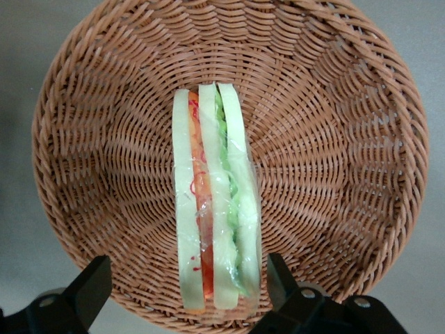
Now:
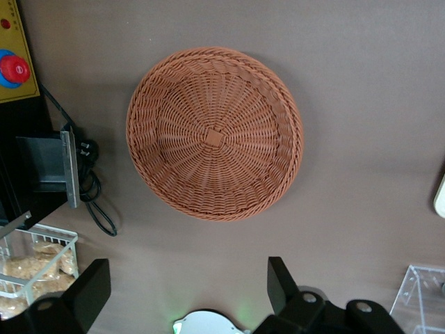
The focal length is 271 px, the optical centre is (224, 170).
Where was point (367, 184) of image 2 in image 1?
out of view
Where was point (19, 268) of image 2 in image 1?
out of view
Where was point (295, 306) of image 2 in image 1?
on the gripper
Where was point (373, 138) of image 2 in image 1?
out of view
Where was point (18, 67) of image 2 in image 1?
out of view
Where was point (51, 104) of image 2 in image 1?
out of view
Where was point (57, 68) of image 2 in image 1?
out of view
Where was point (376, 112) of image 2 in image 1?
out of view
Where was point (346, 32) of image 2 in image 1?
out of view
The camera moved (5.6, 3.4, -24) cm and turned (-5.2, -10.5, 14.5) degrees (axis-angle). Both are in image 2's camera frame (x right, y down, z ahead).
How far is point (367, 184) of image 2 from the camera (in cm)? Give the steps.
Match in image 1: out of view, so can't triangulate
Estimated depth: about 47.8 cm
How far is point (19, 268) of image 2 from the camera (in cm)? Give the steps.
Match in image 1: out of view, so can't triangulate
Estimated depth: about 62.2 cm
